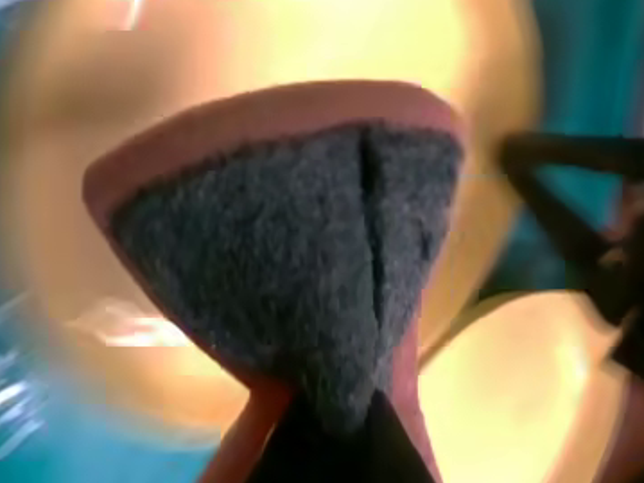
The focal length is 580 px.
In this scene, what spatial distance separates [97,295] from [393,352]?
11.6 centimetres

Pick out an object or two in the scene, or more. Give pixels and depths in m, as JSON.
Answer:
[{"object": "sponge", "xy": [282, 273], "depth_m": 0.086}]

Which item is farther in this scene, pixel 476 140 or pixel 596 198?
pixel 596 198

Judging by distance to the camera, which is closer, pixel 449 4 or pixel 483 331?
pixel 449 4

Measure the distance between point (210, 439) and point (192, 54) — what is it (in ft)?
0.457

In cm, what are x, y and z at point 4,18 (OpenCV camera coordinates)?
(-7.6, -5.3, 13.7)

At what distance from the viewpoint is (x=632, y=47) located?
0.862 ft

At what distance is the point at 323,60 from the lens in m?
0.187

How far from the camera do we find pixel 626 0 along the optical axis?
0.832ft

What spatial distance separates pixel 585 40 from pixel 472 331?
0.141 metres

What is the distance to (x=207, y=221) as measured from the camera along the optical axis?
0.087 meters

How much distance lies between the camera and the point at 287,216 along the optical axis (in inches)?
3.32

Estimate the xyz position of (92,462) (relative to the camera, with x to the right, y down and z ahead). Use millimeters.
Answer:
(-75, 73, 197)

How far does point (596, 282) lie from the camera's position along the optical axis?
20.7cm

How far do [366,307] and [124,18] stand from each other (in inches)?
4.39

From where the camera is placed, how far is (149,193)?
89mm

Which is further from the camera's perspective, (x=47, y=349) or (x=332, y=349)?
(x=47, y=349)

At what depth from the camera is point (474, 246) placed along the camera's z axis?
0.248 metres
